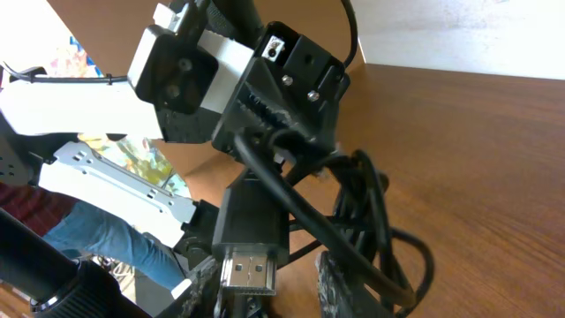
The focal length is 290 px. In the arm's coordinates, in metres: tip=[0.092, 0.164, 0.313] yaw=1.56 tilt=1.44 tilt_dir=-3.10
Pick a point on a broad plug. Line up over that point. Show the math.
Broad plug: at (248, 260)
Going straight down, the gripper lands at: (279, 264)
Offset right in the image: about -0.008 m
Offset up in the image: about -0.002 m
Image right, in the arm's axes = (cos(yaw), sin(yaw)) = (cos(1.56), sin(1.56)) = (0.011, 1.000)
Image up, in the arm's axes = (-sin(yaw), cos(yaw)) = (-1.000, 0.011)
Move = offset right * image right + offset up * image up = -0.008 * (0.011, 1.000) + (-0.002) * (-1.000, 0.011) = (0.002, -0.008) m
Target = tip + move = (0.092, 0.164) + (0.002, -0.008) = (0.094, 0.156) m
Distance to move = sqrt(0.002^2 + (-0.008)^2) = 0.008 m
Already lined up (within 0.02 m)? 0.008 < 0.02, so yes
